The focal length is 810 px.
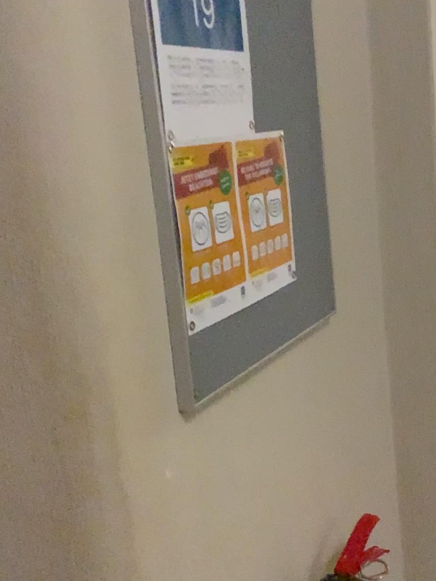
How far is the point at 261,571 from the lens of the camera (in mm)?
1101

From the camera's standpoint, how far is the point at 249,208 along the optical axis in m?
1.02

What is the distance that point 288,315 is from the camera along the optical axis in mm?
1118

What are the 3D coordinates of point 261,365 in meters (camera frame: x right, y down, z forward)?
(0.06, 0.10, 1.09)

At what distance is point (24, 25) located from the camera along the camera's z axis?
72cm

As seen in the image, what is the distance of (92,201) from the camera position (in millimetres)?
773

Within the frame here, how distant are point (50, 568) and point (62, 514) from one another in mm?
63

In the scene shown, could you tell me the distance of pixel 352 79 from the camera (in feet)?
4.50

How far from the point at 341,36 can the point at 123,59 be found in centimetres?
62

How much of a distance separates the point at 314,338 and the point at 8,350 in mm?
594

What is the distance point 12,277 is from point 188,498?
13.5 inches

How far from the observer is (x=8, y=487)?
821mm

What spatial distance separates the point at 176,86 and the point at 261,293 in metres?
0.30

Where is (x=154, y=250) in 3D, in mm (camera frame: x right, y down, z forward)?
(-67, -42, 857)

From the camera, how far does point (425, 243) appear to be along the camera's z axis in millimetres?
1481

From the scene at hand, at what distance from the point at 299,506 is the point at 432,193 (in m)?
0.63

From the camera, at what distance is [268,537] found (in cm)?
112

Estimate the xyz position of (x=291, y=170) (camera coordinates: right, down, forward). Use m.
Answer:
(0.10, -0.17, 1.14)
